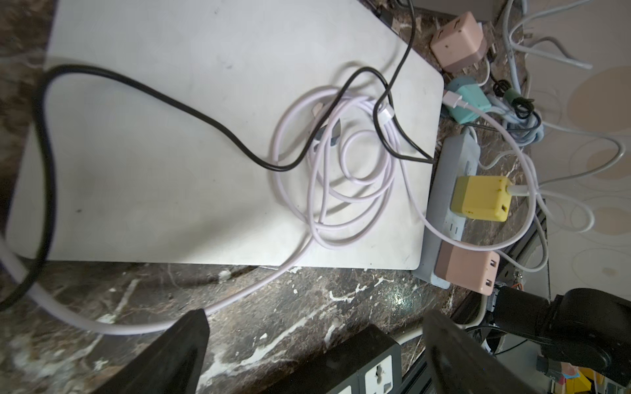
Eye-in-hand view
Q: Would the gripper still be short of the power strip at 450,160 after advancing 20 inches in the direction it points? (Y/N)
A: N
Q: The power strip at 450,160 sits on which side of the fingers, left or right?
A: right
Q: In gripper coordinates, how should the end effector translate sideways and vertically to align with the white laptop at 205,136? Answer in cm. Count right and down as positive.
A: [-6.5, -5.8]
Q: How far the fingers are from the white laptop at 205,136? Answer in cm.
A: 11.3
